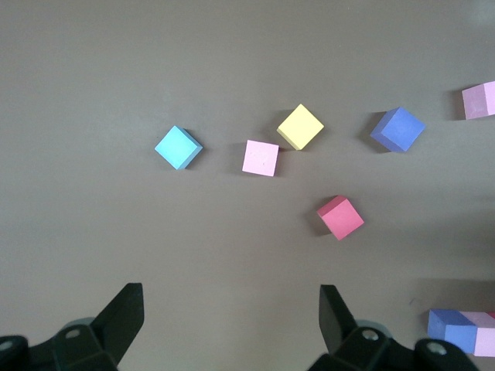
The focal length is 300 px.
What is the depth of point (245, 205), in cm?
64.2
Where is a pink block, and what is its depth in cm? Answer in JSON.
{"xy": [260, 158], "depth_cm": 56.7}
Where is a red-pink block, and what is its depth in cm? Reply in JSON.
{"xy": [339, 214], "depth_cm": 57.6}
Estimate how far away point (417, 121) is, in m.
0.550
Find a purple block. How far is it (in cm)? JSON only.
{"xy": [478, 98], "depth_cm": 56.1}
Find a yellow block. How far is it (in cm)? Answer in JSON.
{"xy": [302, 127], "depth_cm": 55.7}
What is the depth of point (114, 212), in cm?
65.3
